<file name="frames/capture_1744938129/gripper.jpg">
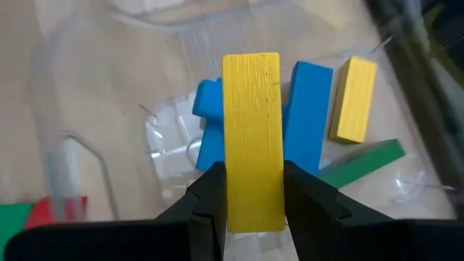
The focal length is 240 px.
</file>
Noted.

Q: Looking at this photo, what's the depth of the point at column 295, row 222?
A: The point at column 295, row 222 sits about 8.8 cm away.
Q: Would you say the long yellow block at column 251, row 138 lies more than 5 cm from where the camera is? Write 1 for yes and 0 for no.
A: 1
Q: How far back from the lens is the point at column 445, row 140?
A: I'd estimate 20.8 cm.
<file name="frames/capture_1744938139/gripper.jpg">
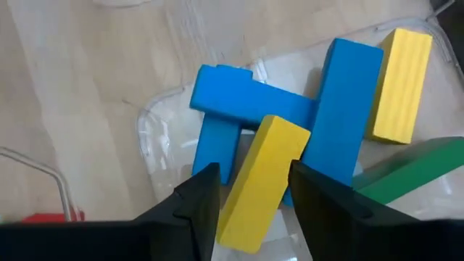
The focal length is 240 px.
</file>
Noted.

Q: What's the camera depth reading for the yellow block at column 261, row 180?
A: The yellow block at column 261, row 180 sits about 13.1 cm away.
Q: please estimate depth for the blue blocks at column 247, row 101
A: 13.8 cm, roughly.
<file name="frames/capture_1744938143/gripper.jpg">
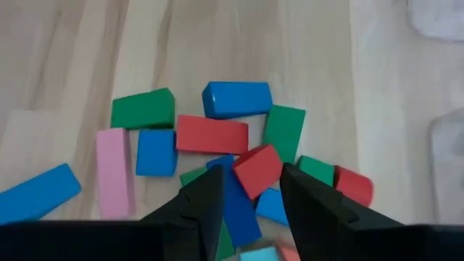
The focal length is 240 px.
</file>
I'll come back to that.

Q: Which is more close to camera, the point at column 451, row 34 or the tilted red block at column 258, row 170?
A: I'd say the tilted red block at column 258, row 170.
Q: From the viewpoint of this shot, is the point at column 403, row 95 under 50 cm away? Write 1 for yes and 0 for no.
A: 1
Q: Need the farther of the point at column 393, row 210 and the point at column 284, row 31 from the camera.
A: My answer is the point at column 284, row 31.
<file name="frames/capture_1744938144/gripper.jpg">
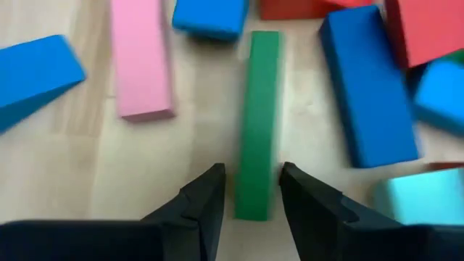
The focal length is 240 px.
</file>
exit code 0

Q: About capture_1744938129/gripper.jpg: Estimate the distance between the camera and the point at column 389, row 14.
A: About 22.6 cm from the camera.
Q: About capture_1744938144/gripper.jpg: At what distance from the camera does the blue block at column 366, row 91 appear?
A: The camera is 10.0 cm from the blue block at column 366, row 91.
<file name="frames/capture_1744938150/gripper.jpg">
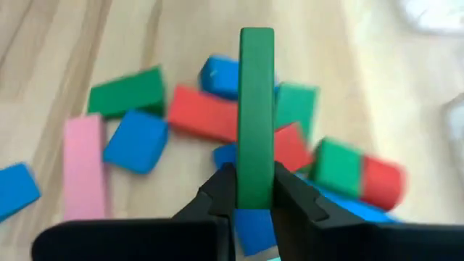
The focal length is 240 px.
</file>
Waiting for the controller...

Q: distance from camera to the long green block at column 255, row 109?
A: Its depth is about 9.7 cm.
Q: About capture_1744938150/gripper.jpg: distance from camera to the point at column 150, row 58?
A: That's 20.4 cm.
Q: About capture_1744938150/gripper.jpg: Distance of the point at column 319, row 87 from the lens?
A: It's about 20.8 cm away.
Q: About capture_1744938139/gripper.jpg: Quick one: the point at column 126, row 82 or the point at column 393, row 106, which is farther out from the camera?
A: The point at column 126, row 82 is further away.
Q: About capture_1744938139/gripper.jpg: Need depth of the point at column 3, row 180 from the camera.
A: I'd estimate 17.5 cm.
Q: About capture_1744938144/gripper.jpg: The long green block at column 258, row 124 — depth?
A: Somewhere near 9.7 cm.
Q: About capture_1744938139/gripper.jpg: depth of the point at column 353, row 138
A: Roughly 13.3 cm.
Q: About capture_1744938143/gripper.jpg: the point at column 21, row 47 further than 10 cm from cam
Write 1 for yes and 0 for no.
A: 1
